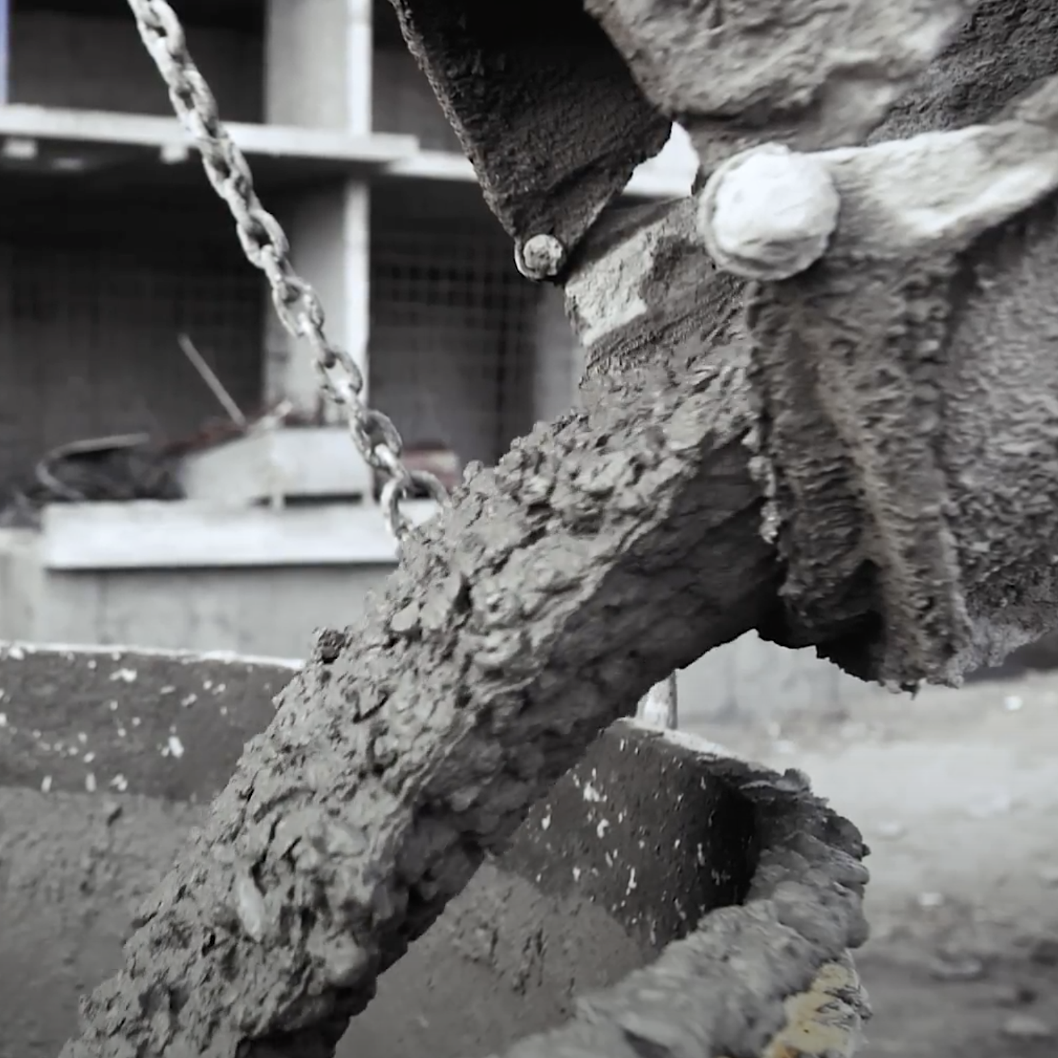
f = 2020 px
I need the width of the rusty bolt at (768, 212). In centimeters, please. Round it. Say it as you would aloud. six centimetres
